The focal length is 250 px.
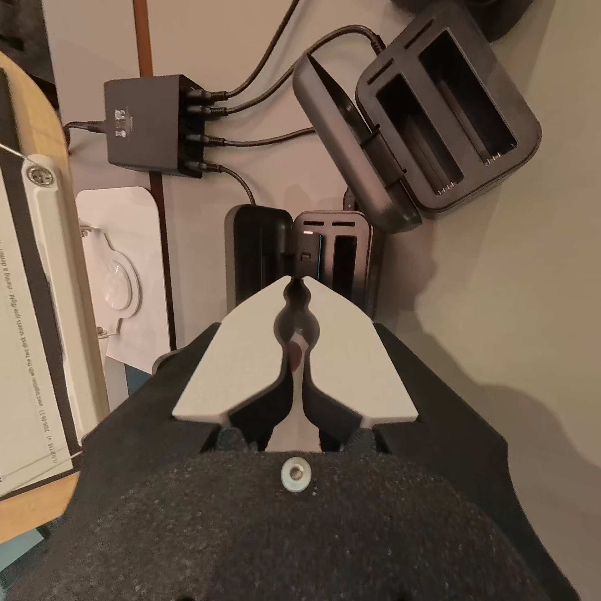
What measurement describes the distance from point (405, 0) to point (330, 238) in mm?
132

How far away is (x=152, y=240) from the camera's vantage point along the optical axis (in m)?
0.276

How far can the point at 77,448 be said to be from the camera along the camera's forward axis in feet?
0.675

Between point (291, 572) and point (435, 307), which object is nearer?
point (291, 572)

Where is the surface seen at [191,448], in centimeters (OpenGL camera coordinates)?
(-2.4, -3.3, -5.6)

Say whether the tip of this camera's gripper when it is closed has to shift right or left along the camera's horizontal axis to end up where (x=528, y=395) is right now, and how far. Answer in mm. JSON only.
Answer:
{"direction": "right", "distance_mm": 141}

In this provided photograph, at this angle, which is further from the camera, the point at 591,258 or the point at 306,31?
the point at 306,31

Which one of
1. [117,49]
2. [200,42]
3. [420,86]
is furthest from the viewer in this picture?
[117,49]

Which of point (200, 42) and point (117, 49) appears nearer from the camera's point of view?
point (200, 42)

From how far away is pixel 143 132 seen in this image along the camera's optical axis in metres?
0.219

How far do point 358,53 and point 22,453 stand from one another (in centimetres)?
36.3

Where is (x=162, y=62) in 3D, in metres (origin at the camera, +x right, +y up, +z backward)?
(-0.125, 0.215, -0.227)

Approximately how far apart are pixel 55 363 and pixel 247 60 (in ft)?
0.883

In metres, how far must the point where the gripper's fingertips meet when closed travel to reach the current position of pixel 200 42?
0.227

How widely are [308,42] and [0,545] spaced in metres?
5.560

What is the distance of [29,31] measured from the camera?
4.581 ft

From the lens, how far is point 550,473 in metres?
0.157

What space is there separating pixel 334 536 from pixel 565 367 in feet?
0.582

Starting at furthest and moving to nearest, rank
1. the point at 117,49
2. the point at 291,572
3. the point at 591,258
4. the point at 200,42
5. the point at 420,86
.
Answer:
the point at 117,49
the point at 200,42
the point at 591,258
the point at 420,86
the point at 291,572

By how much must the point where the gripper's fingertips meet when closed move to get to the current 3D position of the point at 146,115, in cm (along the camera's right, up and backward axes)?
(-12.9, 14.7, -7.0)

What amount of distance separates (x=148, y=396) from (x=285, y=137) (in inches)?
7.46

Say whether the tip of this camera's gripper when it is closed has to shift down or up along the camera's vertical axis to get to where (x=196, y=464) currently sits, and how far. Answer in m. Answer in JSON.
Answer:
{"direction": "down", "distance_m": 0.042}

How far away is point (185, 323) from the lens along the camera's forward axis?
0.286 metres

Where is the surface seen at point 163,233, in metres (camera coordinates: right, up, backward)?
(-0.150, 0.074, -0.275)

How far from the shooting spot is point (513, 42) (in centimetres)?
12.7

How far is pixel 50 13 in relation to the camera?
28.2cm

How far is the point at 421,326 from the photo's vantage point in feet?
0.571
